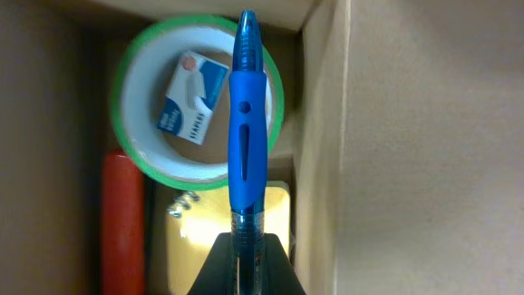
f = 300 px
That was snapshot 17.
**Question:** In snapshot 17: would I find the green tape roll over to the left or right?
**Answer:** Left.

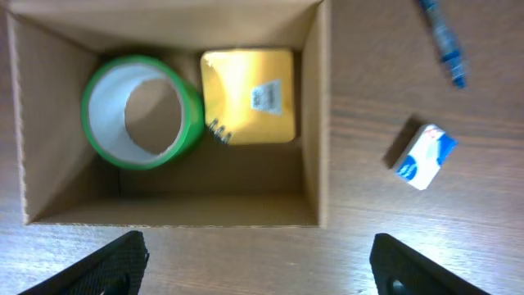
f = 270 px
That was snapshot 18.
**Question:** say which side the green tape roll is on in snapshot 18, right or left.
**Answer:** Left.

